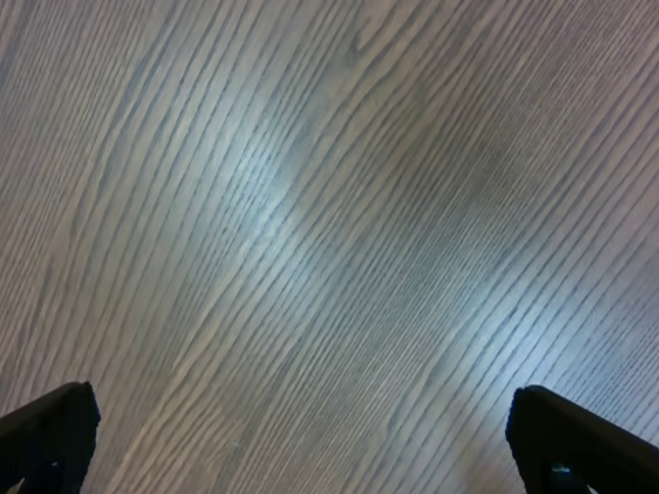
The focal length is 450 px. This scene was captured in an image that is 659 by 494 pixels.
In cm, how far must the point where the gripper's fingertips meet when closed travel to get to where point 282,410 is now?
27.3

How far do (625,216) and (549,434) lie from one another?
0.946 ft

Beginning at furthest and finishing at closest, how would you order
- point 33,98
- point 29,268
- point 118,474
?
1. point 118,474
2. point 29,268
3. point 33,98

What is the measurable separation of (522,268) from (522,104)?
0.112 meters

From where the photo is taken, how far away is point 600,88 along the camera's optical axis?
0.298 m

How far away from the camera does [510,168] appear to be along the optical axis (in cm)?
30.9

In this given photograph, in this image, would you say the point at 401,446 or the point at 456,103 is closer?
the point at 456,103

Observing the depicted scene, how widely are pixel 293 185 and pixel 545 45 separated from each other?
0.612ft

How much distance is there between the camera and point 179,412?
35.0 cm

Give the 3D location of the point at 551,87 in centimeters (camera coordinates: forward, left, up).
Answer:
(29.7, -14.4, 10.4)

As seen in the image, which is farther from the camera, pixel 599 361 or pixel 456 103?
pixel 599 361

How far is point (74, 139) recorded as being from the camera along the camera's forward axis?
0.999 feet

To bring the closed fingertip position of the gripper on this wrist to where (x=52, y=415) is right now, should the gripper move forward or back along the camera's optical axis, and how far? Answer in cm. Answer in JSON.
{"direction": "back", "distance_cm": 1.8}

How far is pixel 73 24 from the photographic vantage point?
28.8 cm

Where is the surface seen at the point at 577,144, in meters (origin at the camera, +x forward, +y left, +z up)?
(0.305, -0.165, 0.068)

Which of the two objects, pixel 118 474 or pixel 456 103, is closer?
pixel 456 103

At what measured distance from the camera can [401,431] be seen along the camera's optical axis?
352 millimetres

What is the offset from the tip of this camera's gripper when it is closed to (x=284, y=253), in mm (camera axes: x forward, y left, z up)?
(227, 27, 30)

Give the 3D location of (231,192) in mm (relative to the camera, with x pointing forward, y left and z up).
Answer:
(313, 70, 39)

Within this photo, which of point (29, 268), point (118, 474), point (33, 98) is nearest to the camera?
point (33, 98)

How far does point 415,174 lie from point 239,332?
17.3 cm

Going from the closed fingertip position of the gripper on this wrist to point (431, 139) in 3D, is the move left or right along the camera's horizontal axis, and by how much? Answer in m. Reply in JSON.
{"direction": "right", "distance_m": 0.075}

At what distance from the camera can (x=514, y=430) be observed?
9.7cm

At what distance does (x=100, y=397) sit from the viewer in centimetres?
34.8

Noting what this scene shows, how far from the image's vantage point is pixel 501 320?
0.332m

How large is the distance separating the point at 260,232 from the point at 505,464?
0.867 feet

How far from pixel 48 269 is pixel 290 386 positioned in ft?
0.674
